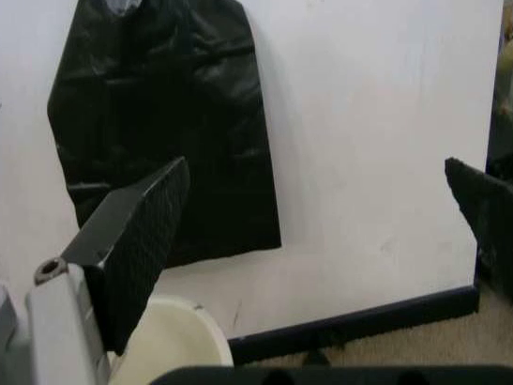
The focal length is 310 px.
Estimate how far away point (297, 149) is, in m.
0.486
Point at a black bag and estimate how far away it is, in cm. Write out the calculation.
Pixel: (157, 84)
Endpoints: (48, 113), (258, 83)
Apparent size = sqrt((258 - 48)^2 + (113 - 83)^2) = 212 px
Real size: about 29.1 cm
Depth = focal length * real size / apparent size = 310 * 29.1 / 212 = 42.6 cm
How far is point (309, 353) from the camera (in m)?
0.598
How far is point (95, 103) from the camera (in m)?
0.408
